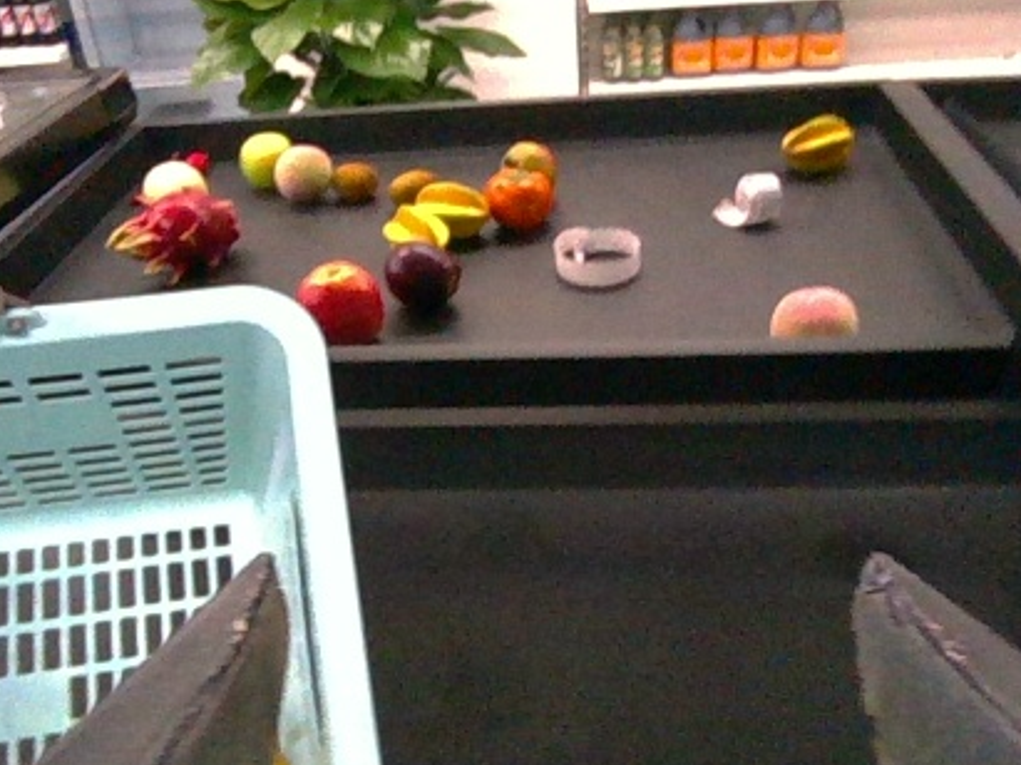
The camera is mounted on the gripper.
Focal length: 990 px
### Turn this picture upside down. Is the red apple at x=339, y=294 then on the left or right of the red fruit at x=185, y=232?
Left.

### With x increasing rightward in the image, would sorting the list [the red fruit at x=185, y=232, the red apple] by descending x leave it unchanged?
No.

